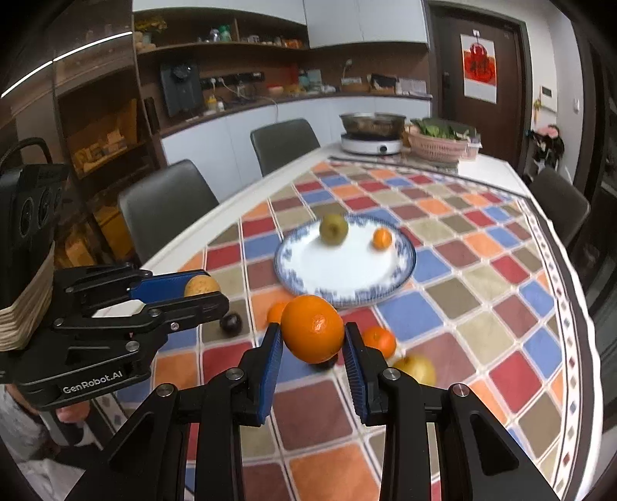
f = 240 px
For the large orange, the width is 1 inch.
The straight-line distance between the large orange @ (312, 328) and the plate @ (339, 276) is 9 inches.
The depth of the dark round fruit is 11 inches.
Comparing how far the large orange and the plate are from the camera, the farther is the plate.
